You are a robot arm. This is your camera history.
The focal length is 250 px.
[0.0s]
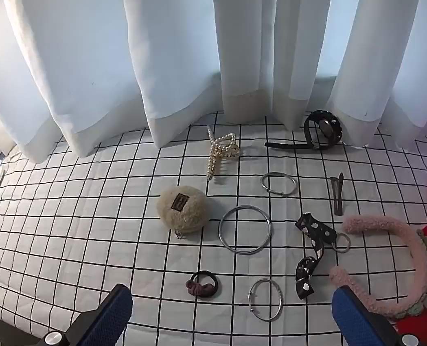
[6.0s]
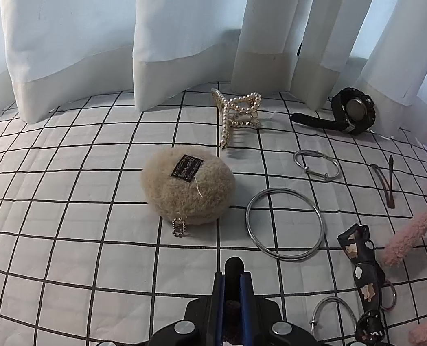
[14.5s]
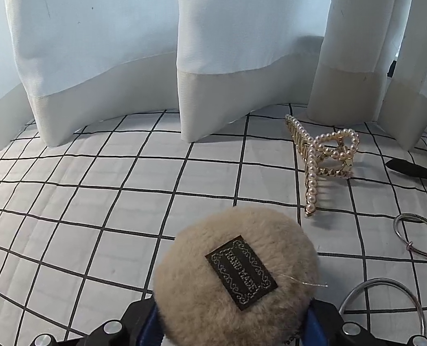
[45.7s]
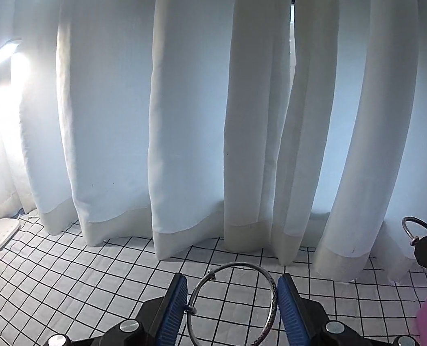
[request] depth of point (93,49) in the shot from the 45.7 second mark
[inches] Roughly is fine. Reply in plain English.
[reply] Approximately 13 inches.
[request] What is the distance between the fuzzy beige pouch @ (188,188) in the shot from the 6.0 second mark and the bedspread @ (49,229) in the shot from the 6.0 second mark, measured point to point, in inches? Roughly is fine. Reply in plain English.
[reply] Looks like 5 inches.
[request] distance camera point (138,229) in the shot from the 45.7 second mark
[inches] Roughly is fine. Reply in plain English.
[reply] 20 inches.
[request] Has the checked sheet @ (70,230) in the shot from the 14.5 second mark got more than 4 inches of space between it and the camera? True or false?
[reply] True.
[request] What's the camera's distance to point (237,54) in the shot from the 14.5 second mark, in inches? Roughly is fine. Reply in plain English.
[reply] Point (237,54) in the shot from the 14.5 second mark sits about 7 inches away.
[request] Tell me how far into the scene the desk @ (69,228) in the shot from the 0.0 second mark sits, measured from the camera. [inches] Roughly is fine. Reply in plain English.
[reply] That's 15 inches.
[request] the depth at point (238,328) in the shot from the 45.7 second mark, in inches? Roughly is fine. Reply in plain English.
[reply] Its depth is about 12 inches.
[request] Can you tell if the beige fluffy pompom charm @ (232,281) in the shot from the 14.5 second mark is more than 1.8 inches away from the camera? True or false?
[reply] True.
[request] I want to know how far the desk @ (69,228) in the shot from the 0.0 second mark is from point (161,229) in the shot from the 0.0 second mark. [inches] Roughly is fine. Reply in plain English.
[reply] approx 7 inches
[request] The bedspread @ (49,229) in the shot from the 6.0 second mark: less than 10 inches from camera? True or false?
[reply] True.
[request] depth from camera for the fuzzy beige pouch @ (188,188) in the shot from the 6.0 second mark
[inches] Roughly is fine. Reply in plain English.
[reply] I'd estimate 7 inches.
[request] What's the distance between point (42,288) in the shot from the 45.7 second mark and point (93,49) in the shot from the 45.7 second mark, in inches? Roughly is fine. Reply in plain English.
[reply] Close to 18 inches.
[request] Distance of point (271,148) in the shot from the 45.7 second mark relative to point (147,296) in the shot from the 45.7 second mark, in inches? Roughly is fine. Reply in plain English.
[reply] Around 12 inches.
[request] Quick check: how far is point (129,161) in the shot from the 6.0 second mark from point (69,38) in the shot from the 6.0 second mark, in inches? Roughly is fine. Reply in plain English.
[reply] That's roughly 8 inches.
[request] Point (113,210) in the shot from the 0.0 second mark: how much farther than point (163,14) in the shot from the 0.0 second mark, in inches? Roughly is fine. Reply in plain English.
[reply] Estimated 4 inches.
